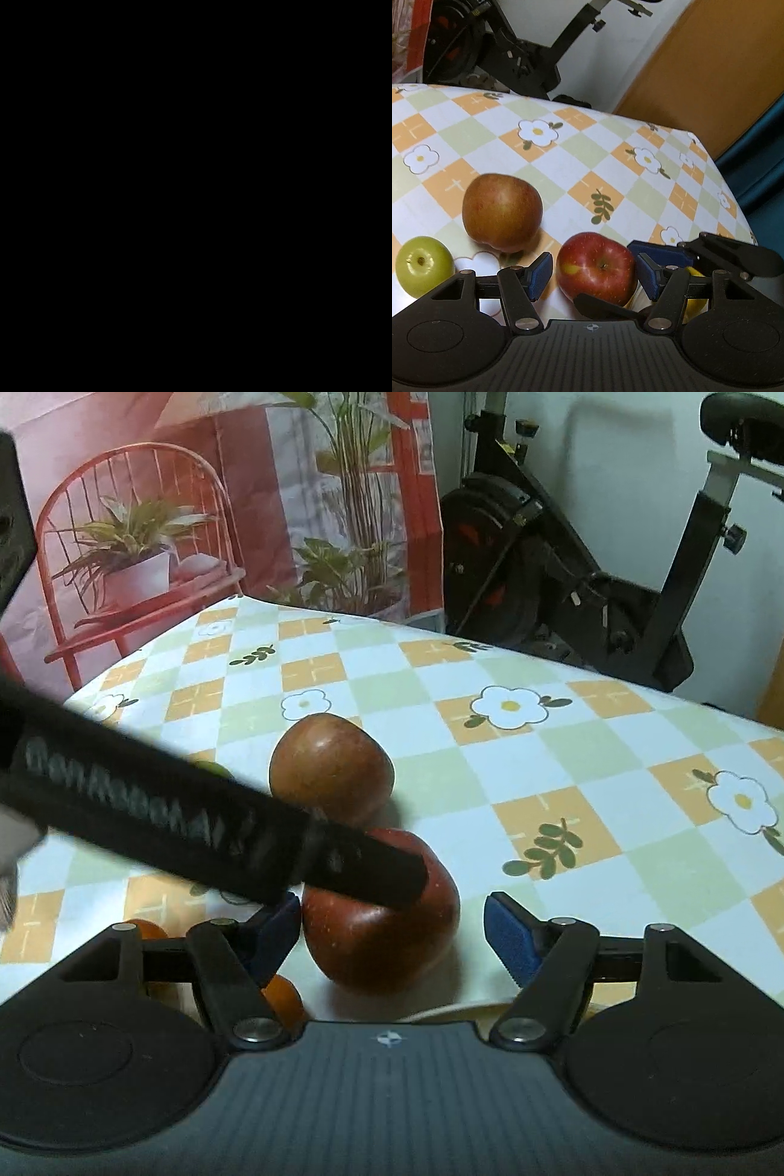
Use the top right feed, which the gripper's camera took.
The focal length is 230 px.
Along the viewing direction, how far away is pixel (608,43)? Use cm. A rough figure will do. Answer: 88 centimeters.
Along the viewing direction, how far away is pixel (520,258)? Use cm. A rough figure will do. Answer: 18 centimeters.
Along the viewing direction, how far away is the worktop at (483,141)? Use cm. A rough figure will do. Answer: 24 centimeters.
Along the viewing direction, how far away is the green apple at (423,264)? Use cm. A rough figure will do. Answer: 11 centimeters.
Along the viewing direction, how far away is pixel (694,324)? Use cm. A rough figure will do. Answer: 5 centimeters.
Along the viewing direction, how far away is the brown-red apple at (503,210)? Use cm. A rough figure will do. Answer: 14 centimeters.
